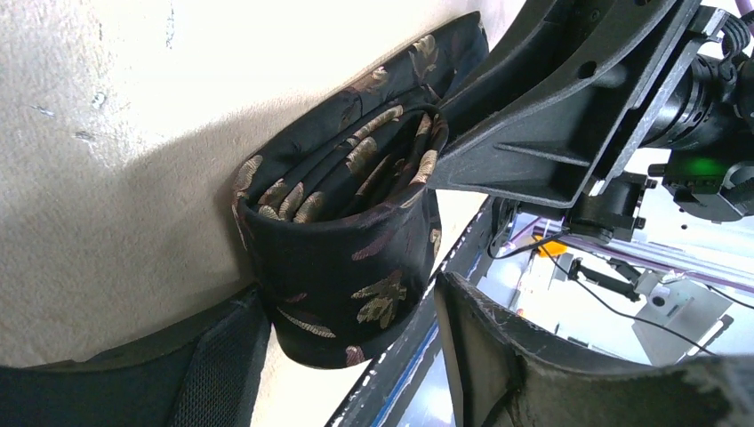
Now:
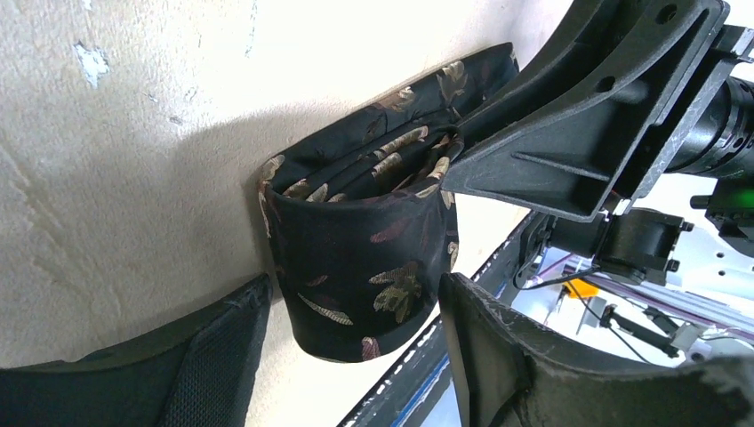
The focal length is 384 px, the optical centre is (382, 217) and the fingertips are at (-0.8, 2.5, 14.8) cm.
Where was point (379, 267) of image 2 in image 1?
[361, 281]
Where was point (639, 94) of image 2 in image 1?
[619, 78]
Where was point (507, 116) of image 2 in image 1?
[483, 100]
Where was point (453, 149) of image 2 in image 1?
[439, 137]
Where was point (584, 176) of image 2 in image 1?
[565, 163]
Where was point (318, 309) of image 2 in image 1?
[299, 323]
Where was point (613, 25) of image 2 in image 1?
[581, 2]
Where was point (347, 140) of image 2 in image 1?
[323, 129]
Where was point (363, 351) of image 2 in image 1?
[347, 359]
